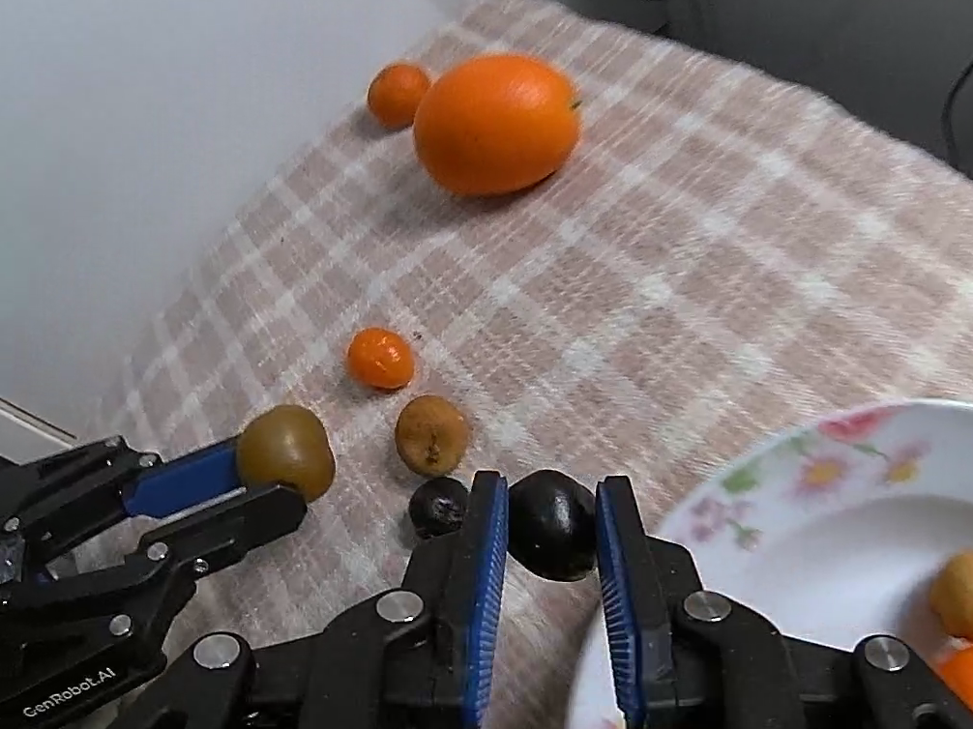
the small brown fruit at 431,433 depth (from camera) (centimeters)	20.4
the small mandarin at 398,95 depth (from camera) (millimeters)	312
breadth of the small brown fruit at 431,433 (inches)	1.1
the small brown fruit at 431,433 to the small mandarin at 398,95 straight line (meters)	0.208
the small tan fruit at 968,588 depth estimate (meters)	0.119
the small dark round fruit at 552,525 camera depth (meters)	0.115
